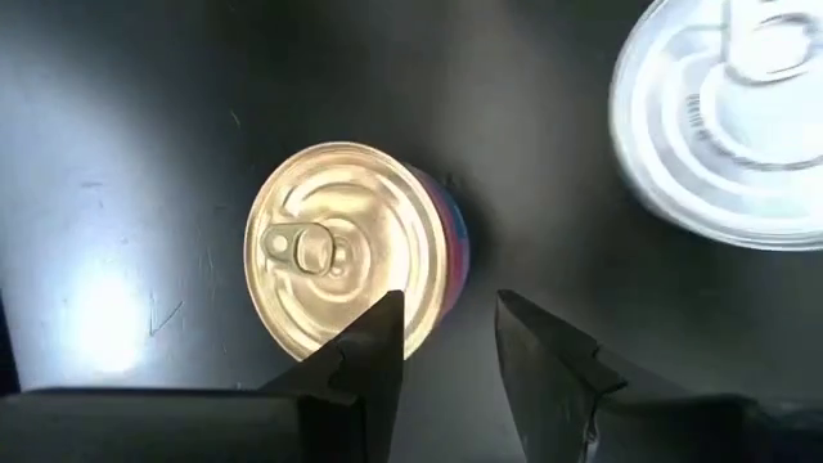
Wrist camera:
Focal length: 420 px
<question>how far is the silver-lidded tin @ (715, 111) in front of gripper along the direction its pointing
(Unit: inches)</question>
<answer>0.8 in</answer>
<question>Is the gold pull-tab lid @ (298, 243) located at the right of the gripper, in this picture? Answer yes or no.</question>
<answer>no</answer>
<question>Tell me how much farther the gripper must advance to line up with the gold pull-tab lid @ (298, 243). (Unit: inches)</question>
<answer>1.9 in</answer>
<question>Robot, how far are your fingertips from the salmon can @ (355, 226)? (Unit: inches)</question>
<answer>2.1 in</answer>
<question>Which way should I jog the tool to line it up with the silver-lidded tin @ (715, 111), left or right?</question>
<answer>right</answer>
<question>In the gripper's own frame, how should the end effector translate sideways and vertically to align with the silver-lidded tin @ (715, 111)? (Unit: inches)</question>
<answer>2.8 in to the right / 1.9 in up</answer>
